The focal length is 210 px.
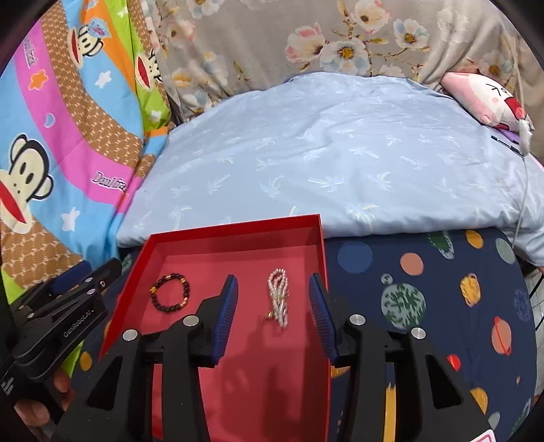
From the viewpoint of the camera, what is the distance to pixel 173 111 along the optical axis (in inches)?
29.42

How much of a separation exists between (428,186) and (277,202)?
219 mm

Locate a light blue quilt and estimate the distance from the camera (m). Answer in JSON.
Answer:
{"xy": [326, 153], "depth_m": 0.339}

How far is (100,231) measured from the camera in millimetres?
306

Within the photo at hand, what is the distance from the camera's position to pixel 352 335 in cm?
7.1

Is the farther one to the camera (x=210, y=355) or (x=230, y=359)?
(x=230, y=359)

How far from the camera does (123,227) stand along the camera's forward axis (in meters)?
0.33

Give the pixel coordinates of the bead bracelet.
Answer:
[170,294]

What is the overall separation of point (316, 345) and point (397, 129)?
0.46m

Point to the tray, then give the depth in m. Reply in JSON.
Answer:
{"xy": [235, 228], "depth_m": 0.246}

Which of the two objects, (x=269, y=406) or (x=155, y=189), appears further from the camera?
(x=155, y=189)

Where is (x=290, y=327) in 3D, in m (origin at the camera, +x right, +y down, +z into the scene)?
(0.018, 0.097, 0.191)

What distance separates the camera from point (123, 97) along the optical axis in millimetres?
440

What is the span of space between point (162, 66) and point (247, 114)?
0.49 metres

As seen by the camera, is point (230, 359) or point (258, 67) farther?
point (258, 67)

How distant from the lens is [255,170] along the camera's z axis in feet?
1.13

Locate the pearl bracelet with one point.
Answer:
[279,302]

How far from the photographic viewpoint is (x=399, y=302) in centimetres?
17.8

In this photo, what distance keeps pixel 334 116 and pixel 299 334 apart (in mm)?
500

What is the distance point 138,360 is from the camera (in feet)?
0.17

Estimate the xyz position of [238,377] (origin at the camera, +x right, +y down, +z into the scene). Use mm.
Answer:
(-33, 142, 163)
